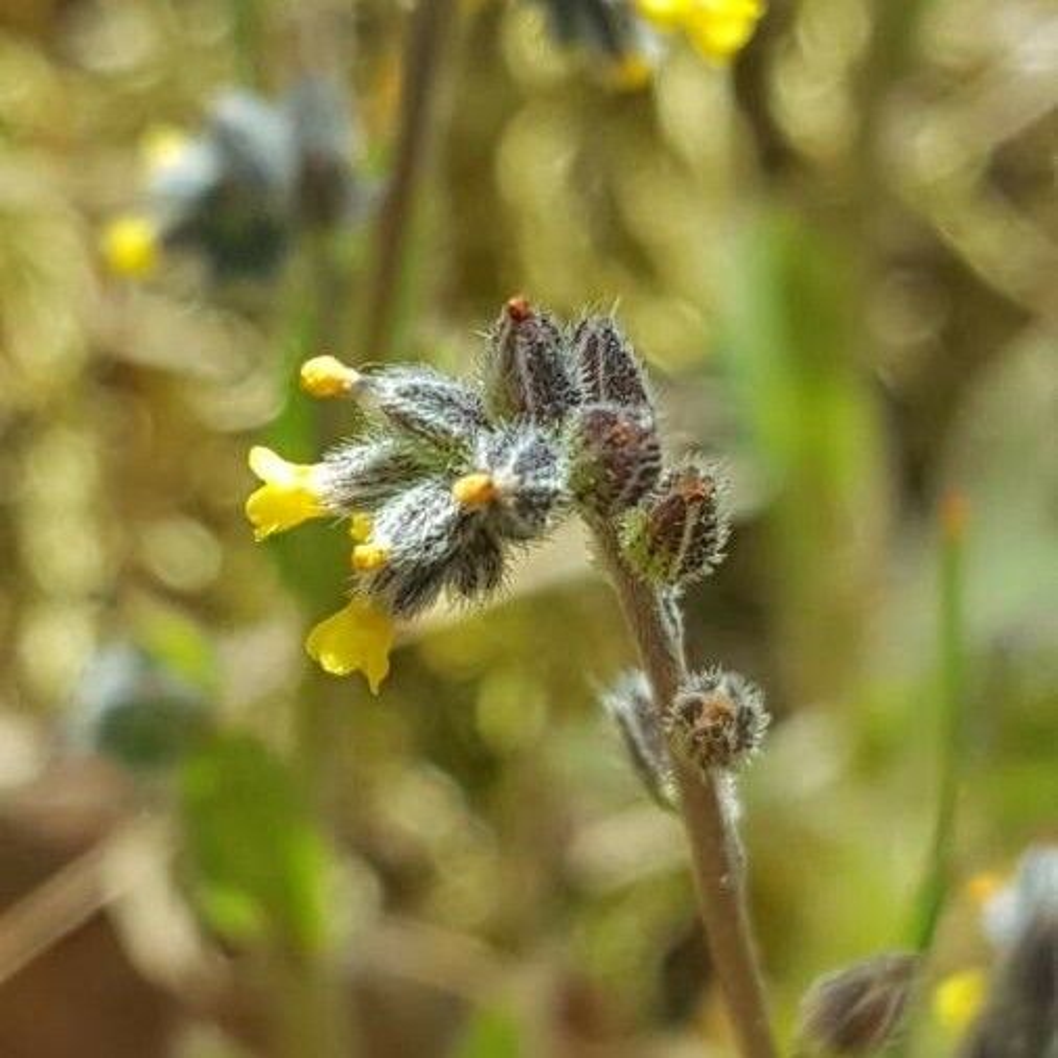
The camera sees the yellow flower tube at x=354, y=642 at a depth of 8 cm.
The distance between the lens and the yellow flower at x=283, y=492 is 8 cm.
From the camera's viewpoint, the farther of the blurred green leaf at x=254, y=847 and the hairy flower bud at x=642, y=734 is the blurred green leaf.
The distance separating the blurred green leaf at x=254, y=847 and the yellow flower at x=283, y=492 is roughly 3 cm.
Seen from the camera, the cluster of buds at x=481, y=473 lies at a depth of 8 cm.
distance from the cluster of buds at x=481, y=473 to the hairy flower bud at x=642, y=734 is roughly 1 cm
